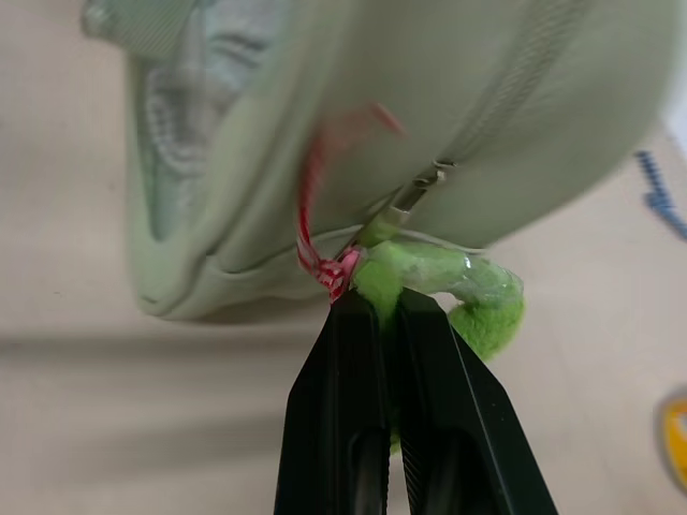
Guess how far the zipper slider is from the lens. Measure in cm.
9.7 cm
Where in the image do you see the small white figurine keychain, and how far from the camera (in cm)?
small white figurine keychain not found
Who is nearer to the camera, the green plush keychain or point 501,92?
point 501,92
